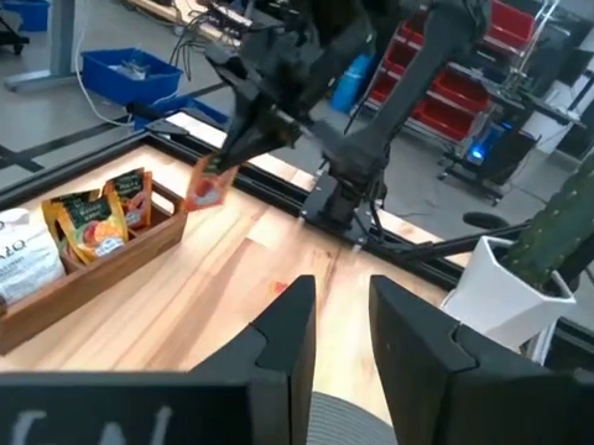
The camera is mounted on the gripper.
fingertips → the wooden tray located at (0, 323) (centimetres) = 34.4
the orange tea packet located at (209, 184) horizontal offset from tool tip (centimetres; count right as positive) = -11.9
the orange tea packet located at (209, 184) depth along approach from the fingertips (centimetres) = 33.3
